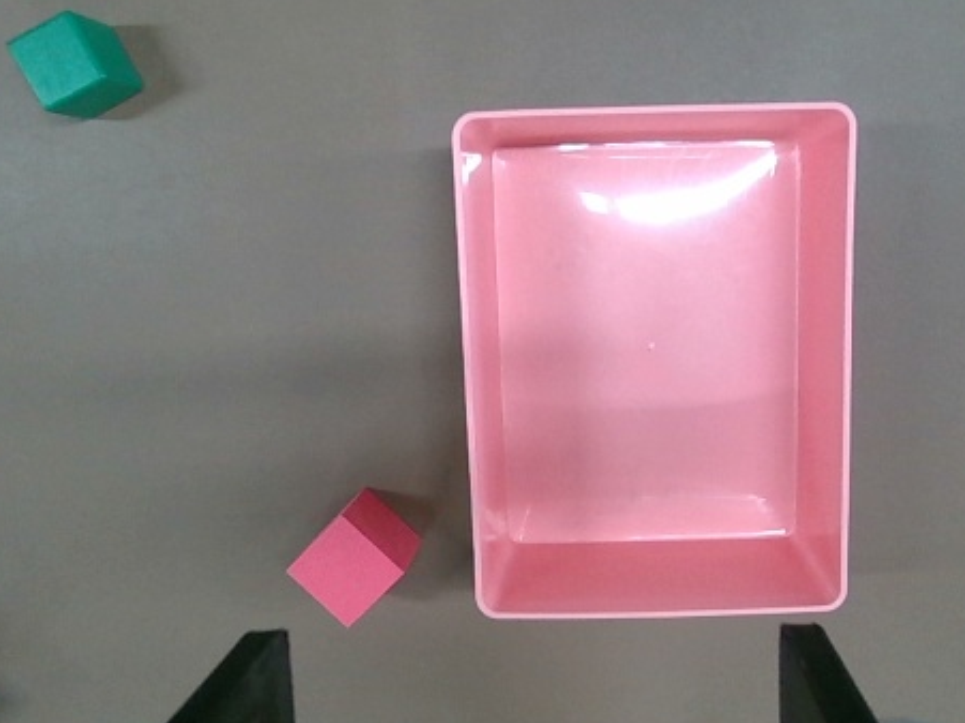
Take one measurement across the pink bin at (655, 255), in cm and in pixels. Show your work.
Actual span: about 24.0 cm
Edges: (465, 365), (848, 357)
Span in pixels = sqrt((848 - 465)^2 + (365 - 357)^2) = 383 px
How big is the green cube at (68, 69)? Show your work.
Actual span: about 6.5 cm
Edges: (33, 89), (121, 40)
Span in pixels = sqrt((121 - 33)^2 + (89 - 40)^2) = 101 px
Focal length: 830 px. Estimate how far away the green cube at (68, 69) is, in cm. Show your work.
Depth = focal length * actual span / span in pixels = 830 * 6.5 / 101 = 53.4 cm
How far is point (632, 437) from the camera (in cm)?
61.5
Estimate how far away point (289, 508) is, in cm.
63.0
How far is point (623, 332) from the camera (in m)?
0.603
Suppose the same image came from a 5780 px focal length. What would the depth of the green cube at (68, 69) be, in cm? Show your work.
Depth = focal length * actual span / span in pixels = 5780 * 6.5 / 101 = 372.0 cm
